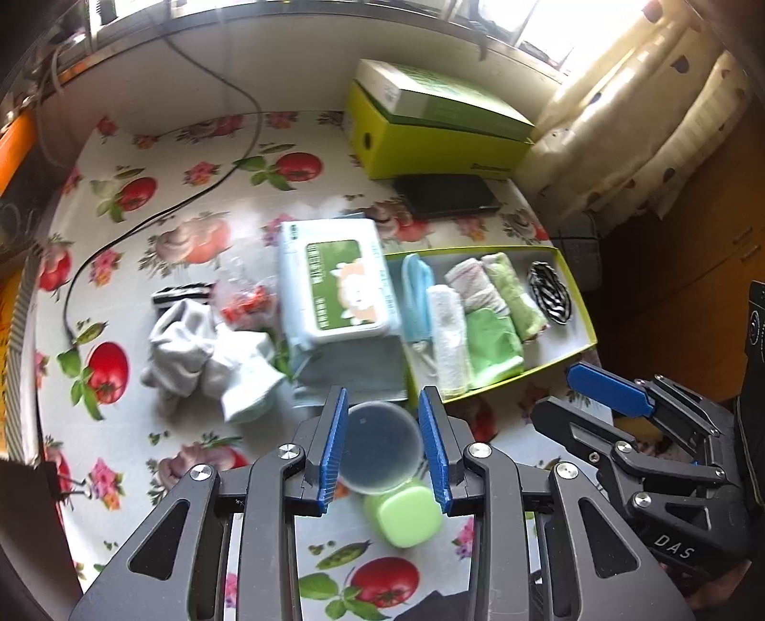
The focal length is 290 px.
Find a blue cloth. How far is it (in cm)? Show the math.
Location: (415, 273)
Edge pixels: (415, 342), (418, 255)
Apparent span = √((418 - 415)² + (342 - 255)²) = 87 px
True span ≈ 8.4 cm
Distance = focal length · true span / apparent span = 290 · 8.4 / 87 = 28.0 cm
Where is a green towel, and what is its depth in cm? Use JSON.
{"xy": [530, 322], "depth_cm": 29.7}
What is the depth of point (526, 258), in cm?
37.0
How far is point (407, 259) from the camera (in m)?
0.28
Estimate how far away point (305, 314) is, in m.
0.22
